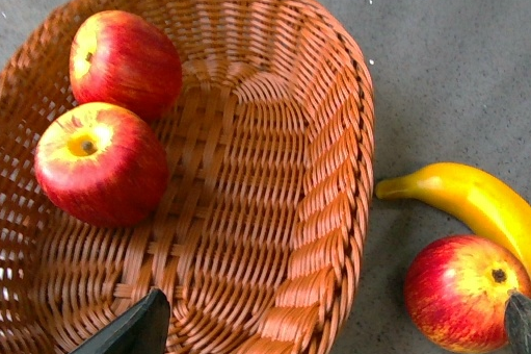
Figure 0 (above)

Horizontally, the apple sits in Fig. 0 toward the left.
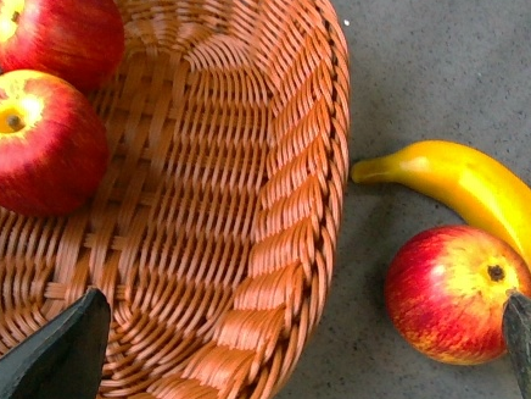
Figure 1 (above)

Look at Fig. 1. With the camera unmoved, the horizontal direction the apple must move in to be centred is right.
